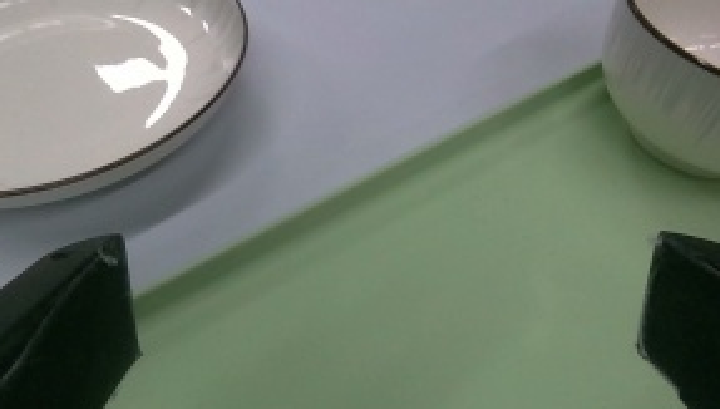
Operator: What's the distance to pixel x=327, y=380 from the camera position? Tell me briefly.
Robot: Somewhere near 0.17m.
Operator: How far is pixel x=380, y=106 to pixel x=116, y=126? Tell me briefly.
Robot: Approximately 0.12m.
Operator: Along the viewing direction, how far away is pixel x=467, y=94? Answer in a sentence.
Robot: The depth is 0.27m.
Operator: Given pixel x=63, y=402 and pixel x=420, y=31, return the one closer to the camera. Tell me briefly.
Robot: Pixel x=63, y=402, it seems.
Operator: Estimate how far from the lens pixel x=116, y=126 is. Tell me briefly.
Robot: Around 0.23m.
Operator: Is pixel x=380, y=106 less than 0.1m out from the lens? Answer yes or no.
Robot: no
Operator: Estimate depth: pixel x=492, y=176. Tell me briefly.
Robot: Maybe 0.24m.
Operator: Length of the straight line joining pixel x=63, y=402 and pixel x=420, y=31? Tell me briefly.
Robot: Around 0.28m.
